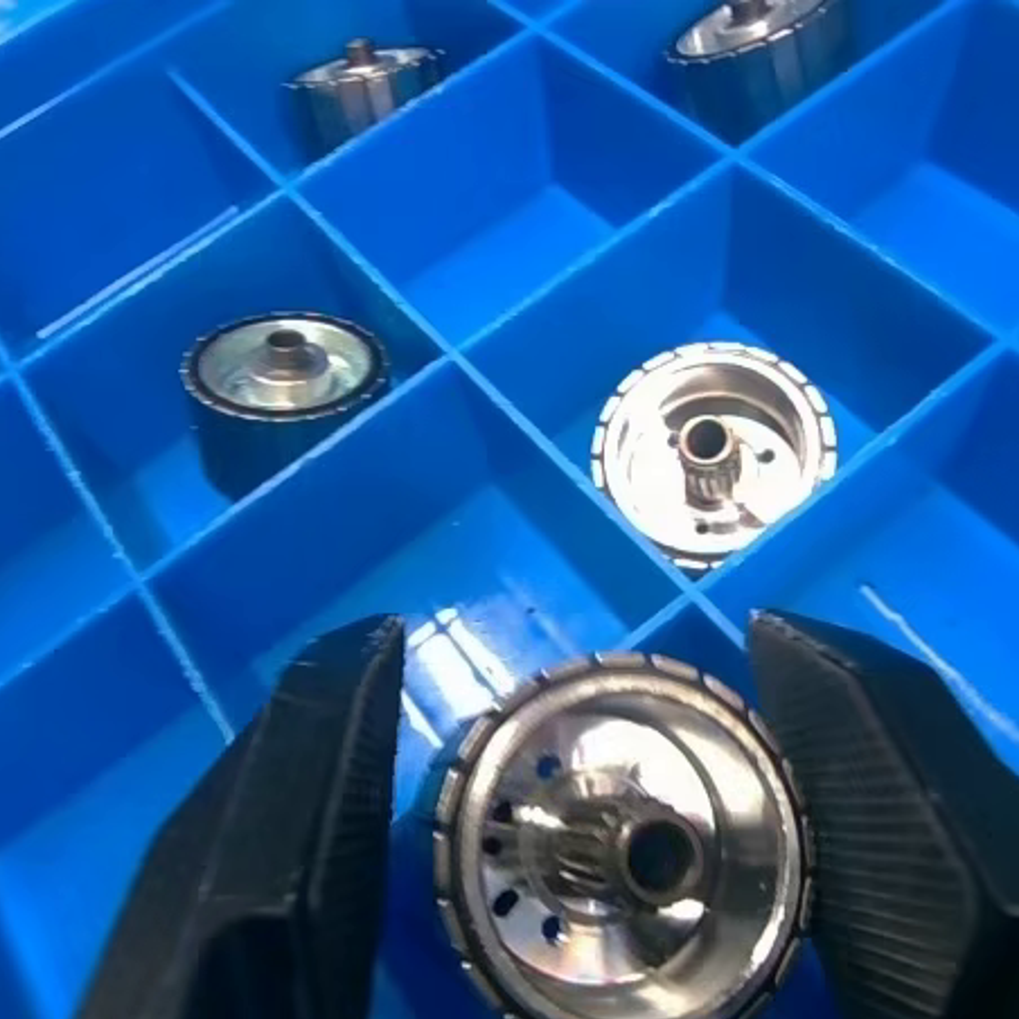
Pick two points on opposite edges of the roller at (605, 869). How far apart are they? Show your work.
True span ~ 3.7 cm
Endpoints: (448, 925), (794, 802)
Apparent span = sqrt((794 - 448)**2 + (925 - 802)**2) = 367 px
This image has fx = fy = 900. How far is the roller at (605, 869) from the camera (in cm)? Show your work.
Distance = focal length * true span / apparent span = 900 * 3.7 / 367 = 9.1 cm
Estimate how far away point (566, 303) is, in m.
0.14
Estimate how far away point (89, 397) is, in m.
0.16
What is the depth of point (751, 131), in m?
0.17
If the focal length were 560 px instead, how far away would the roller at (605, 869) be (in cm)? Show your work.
Distance = focal length * true span / apparent span = 560 * 3.7 / 367 = 5.6 cm
